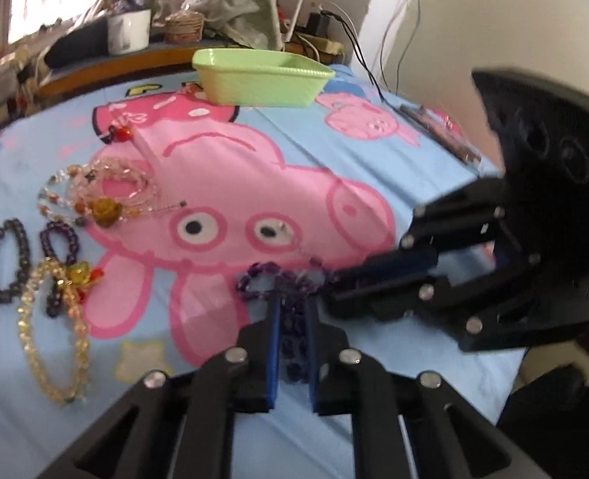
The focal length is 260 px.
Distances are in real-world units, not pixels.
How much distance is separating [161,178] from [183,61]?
374 mm

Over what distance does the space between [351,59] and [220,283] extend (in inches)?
25.55

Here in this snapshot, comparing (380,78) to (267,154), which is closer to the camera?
(267,154)

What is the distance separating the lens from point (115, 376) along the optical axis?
0.084 m

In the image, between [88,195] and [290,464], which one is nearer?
[290,464]

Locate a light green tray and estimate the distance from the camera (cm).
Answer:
[261, 82], 25.3 cm

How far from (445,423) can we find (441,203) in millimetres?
130

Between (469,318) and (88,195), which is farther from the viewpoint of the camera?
(88,195)

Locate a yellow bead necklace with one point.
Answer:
(53, 342)

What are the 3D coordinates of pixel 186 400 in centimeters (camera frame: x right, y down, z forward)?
(-3.2, 4.7, 6.1)

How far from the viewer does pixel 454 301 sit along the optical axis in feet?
0.307

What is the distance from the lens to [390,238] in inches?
7.01

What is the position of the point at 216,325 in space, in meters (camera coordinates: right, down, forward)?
(-0.036, 0.040, 0.114)

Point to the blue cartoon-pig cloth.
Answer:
[372,350]

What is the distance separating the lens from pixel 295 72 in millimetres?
247

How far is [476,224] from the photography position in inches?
4.81

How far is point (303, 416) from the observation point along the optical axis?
0.314ft

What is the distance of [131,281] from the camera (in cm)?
11.6

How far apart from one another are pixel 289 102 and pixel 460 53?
0.508 meters

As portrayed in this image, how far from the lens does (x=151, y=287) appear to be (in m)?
0.117
